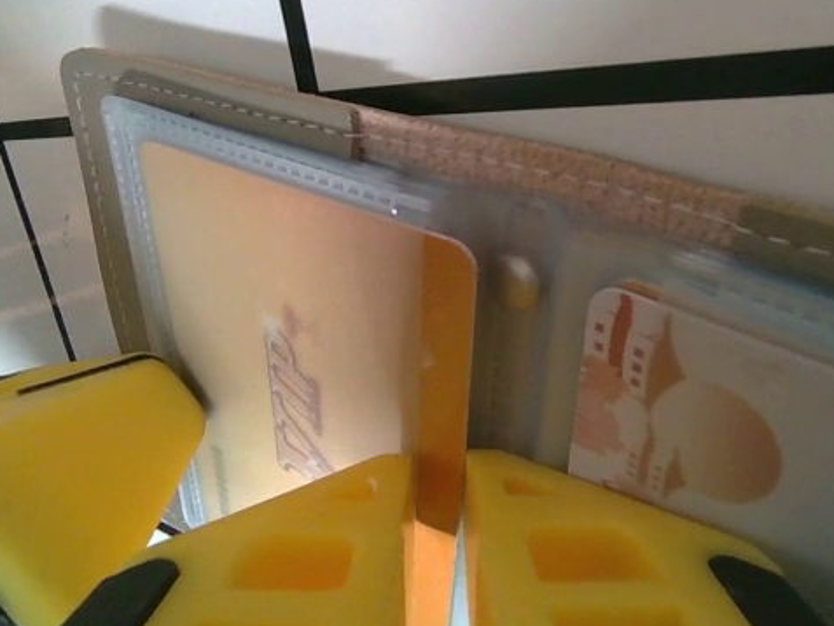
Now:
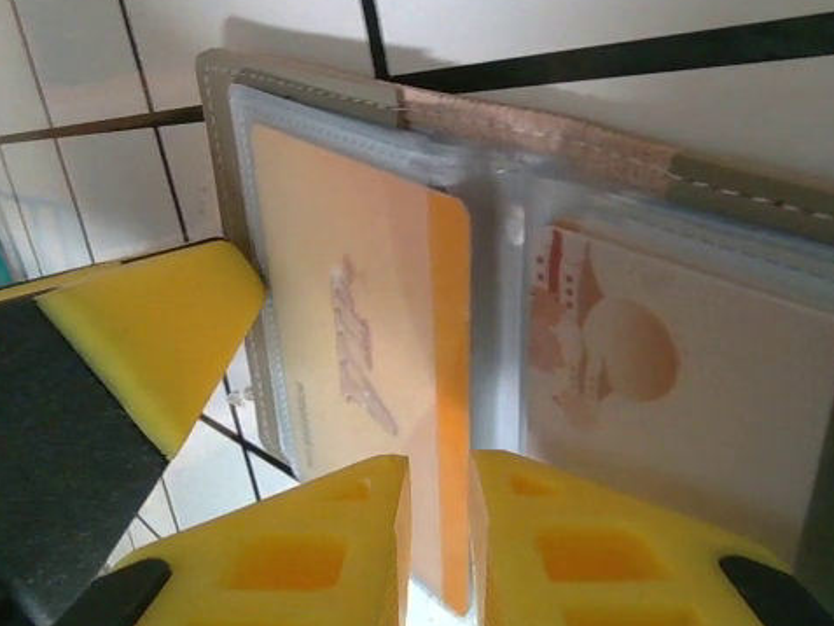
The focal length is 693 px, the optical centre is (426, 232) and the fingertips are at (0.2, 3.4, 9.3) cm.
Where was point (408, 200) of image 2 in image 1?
[375, 241]
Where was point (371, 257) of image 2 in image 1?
[324, 307]
